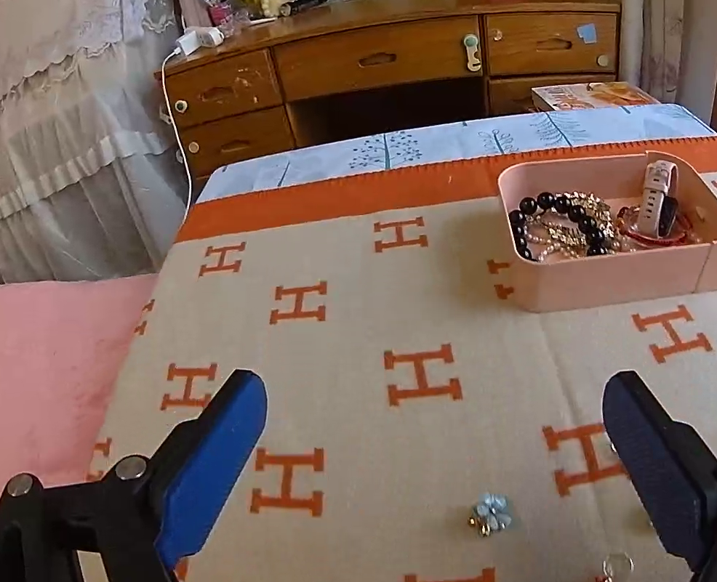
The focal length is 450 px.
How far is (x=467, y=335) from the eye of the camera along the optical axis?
11.55 inches

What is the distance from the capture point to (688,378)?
0.219 metres

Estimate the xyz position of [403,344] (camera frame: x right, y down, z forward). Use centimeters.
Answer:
(3.0, 3.7, 30.1)

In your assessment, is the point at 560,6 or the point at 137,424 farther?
the point at 560,6

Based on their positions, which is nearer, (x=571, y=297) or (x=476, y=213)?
(x=571, y=297)

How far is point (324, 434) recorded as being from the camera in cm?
26.5

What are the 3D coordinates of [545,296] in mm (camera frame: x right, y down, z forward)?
(123, 5, 278)

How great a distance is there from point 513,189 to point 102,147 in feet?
3.718

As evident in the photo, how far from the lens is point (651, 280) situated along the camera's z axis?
0.257m

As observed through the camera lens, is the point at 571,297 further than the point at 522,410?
Yes

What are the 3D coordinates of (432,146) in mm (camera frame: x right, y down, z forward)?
(83, -168, 496)

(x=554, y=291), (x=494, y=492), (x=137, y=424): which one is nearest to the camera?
(x=494, y=492)

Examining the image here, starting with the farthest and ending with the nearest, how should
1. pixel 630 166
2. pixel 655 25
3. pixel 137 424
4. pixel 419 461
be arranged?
1. pixel 655 25
2. pixel 630 166
3. pixel 137 424
4. pixel 419 461

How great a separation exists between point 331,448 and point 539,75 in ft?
3.229

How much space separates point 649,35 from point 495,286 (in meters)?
0.933

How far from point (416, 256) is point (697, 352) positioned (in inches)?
9.00

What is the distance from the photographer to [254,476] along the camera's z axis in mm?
254

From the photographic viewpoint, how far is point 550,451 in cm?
22.0

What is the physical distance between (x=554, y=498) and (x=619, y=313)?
141 mm

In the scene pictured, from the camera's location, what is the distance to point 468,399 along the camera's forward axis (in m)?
0.258

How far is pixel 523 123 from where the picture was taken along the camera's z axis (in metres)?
0.498

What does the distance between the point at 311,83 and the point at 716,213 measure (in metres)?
0.947

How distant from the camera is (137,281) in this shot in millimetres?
677
